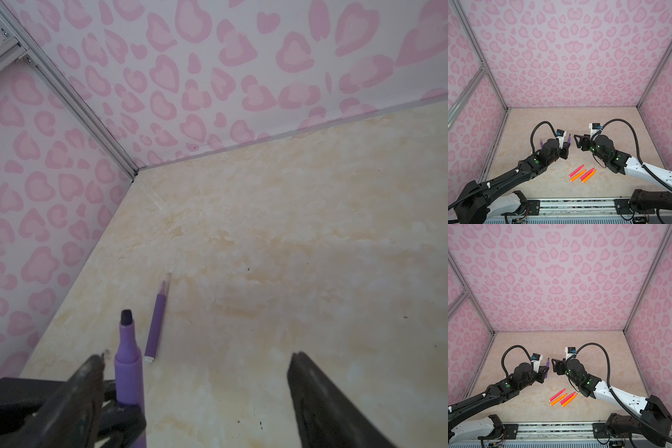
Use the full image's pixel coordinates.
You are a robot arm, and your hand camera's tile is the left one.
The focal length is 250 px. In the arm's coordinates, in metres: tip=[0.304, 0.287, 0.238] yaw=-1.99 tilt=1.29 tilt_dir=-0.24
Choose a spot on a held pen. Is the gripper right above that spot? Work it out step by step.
Held pen: at (127, 360)
Spot straight below the gripper: (319, 437)
Offset right in the picture ≈ -0.049 m
Offset up in the picture ≈ 0.014 m
Picture right, in the arm's axes = (cos(yaw), sin(yaw)) = (cos(-1.99), sin(-1.99)) = (-0.407, -0.913)
Picture up, in the arm's axes = (-sin(yaw), cos(yaw)) = (0.913, -0.407)
Move = offset right * picture right + offset up * picture up = -0.049 * (-0.407, -0.913) + 0.014 * (0.913, -0.407) = (0.033, 0.039) m
New position = tip + move = (0.304, 0.287) + (0.033, 0.039) = (0.337, 0.326) m
Length of the move = sqrt(0.033^2 + 0.039^2) = 0.051 m
Lined up (within 0.02 m)? 0.051 >= 0.02, so no
